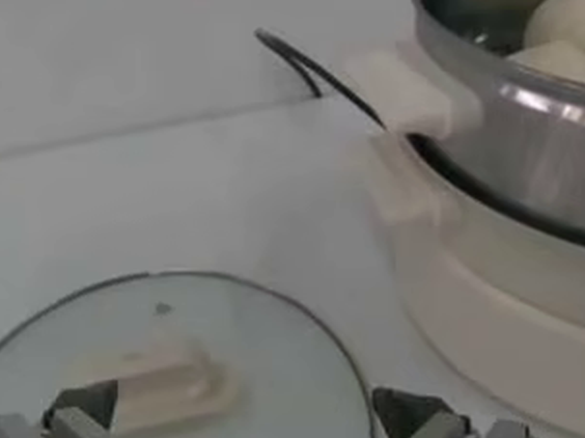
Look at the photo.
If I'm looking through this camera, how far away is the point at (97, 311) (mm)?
455mm
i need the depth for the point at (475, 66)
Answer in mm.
307mm
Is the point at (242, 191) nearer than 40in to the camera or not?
yep
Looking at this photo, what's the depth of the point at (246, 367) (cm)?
41.9cm
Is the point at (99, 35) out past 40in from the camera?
nope
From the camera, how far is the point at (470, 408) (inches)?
15.8in
